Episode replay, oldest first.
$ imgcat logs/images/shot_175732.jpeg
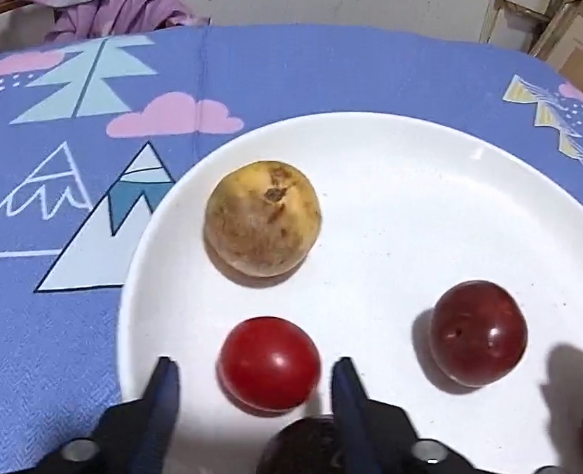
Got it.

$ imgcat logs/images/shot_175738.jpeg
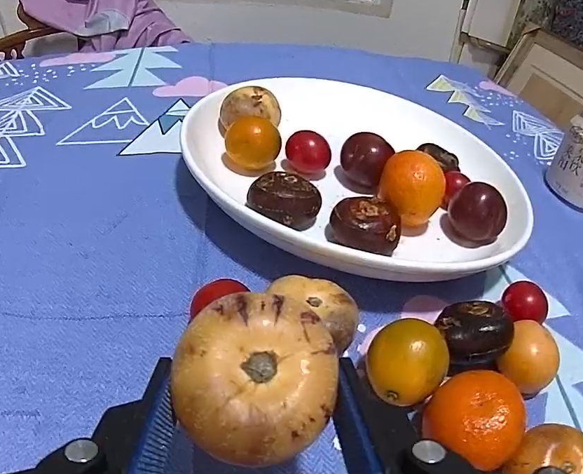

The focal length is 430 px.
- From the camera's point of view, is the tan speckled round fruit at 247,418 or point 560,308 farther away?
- point 560,308
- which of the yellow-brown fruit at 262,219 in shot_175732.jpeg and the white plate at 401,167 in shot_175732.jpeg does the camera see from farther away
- the white plate
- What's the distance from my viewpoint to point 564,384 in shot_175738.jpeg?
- approx. 205 millimeters
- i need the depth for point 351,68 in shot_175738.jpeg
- approx. 532 millimeters
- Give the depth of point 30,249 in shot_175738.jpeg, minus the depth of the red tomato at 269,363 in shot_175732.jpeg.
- 100 millimeters
